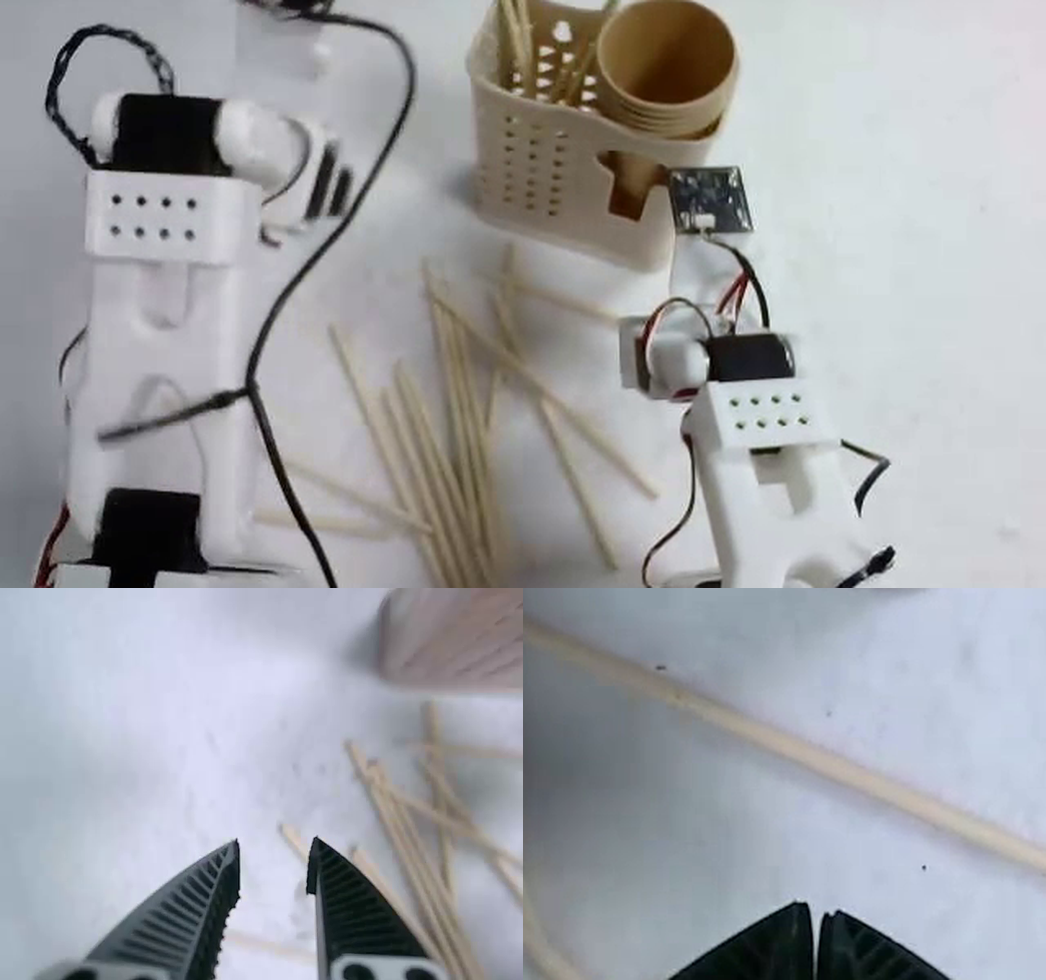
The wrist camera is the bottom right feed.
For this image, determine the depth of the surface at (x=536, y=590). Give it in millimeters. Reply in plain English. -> The camera is separated from the surface at (x=536, y=590) by 182mm.
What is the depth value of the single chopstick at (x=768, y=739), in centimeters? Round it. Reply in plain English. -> The single chopstick at (x=768, y=739) sits 17cm from the camera.
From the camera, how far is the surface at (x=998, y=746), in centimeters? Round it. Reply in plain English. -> The range from the camera to the surface at (x=998, y=746) is 16cm.
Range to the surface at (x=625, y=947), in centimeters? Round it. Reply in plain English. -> In camera coordinates, the surface at (x=625, y=947) has a depth of 18cm.
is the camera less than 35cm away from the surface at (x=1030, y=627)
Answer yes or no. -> yes
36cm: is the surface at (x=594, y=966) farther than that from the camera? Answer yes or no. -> no
